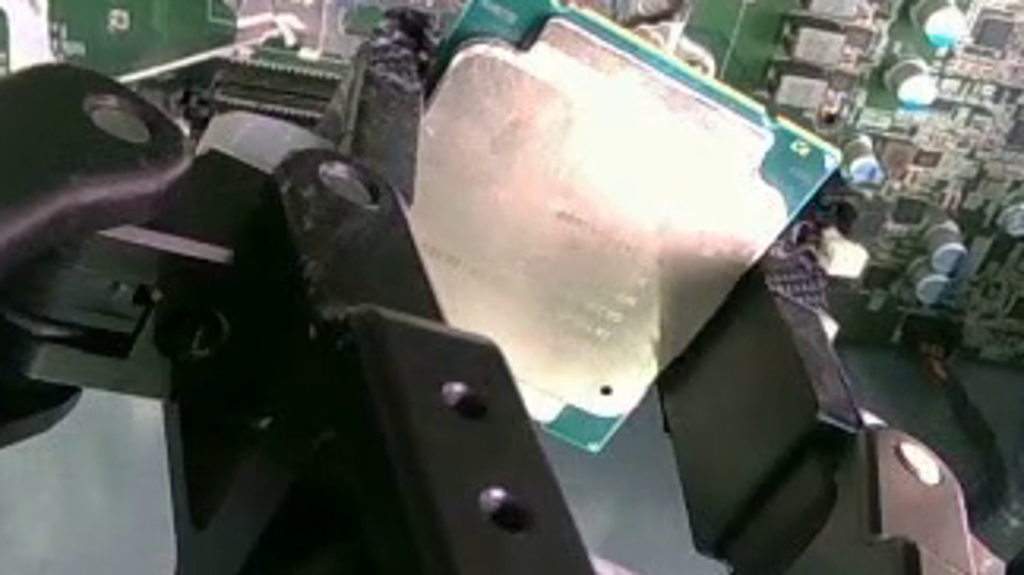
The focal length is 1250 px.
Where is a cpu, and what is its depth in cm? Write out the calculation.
Pixel: (595, 216)
Endpoints: (442, 69), (713, 307)
Apparent span = √((713 − 442)² + (307 − 69)²) = 361 px
Actual span ≈ 4.2 cm
Depth = focal length × actual span / apparent span = 1250 × 4.2 / 361 = 14.5 cm
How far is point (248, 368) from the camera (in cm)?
10.8
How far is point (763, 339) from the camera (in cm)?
13.8
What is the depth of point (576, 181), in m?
0.139
